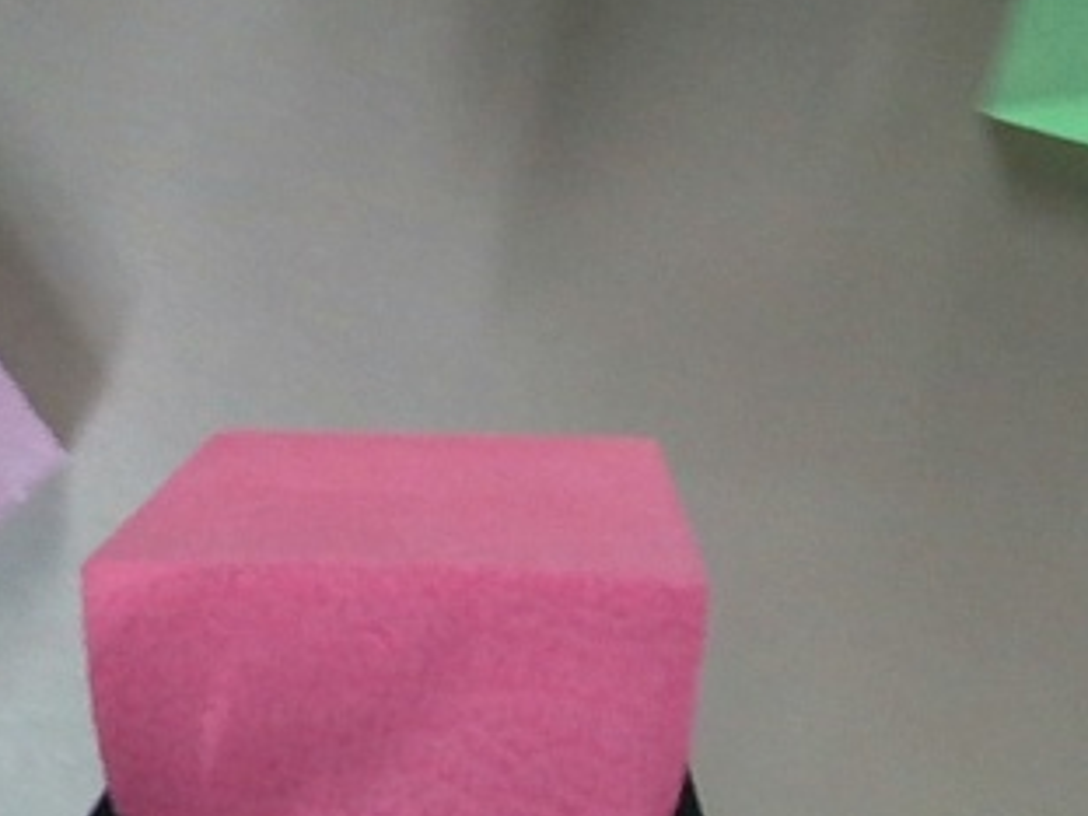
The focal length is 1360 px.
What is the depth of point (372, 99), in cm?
33.3
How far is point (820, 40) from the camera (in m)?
0.335
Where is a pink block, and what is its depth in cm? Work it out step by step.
Location: (397, 660)
Edge pixels: (108, 784), (672, 796)
Span in pixels = √((672 − 108)² + (796 − 784)²) = 564 px
True span ≈ 5.5 cm
Depth = focal length × true span ÷ span in pixels = 1360 × 5.5 ÷ 564 = 13.3 cm
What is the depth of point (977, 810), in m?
0.367
